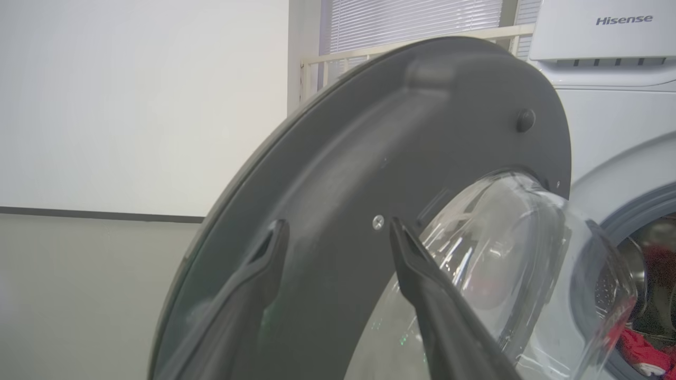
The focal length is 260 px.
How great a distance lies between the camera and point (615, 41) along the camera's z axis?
0.898ft

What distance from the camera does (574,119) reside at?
1.024 feet

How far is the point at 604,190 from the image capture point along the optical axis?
0.315 meters

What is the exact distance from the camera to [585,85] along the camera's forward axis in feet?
0.978

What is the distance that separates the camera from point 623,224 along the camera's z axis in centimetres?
30.7

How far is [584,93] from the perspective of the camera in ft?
0.985

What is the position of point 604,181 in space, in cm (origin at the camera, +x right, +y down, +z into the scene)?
(34.0, -0.3, 31.3)

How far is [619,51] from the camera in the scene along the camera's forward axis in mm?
273

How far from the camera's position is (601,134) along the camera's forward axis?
298 millimetres

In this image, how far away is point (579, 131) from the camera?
1.023 feet
